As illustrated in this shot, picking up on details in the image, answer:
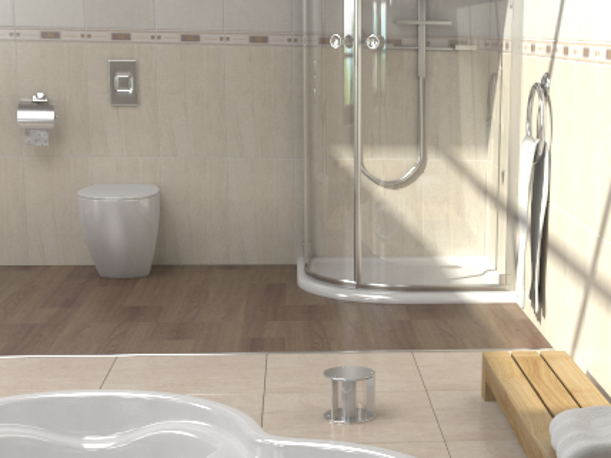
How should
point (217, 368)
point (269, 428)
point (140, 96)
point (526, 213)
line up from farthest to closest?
point (140, 96) > point (526, 213) > point (217, 368) > point (269, 428)

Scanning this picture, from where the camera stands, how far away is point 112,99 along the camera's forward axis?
19.5 feet

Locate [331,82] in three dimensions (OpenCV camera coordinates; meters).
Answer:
(0.11, -0.59, 5.23)

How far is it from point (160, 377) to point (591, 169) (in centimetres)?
151

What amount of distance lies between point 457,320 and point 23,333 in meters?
1.60

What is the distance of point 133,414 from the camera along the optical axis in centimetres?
386

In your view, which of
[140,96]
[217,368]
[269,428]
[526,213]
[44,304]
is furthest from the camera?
[140,96]

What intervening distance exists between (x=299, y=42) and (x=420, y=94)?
1.01m

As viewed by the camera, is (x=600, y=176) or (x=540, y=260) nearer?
(x=600, y=176)

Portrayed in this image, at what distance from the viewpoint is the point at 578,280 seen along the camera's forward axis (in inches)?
158

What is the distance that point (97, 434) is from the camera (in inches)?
153

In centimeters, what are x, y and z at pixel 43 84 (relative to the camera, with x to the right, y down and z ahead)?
(-115, -63, 594)

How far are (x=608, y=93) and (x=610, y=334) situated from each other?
0.70 m

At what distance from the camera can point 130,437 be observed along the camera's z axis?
383 cm

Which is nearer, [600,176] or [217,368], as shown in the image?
[600,176]

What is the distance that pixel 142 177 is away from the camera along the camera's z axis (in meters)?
6.01

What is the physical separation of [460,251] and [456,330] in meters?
0.56

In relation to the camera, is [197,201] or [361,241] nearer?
[361,241]

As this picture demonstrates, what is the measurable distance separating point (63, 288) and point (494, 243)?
183cm

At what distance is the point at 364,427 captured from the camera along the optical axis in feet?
11.6

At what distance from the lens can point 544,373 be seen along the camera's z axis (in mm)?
3572

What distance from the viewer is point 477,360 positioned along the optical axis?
4.27 meters

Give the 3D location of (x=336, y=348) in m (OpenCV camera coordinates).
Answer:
(0.11, 0.42, 4.45)
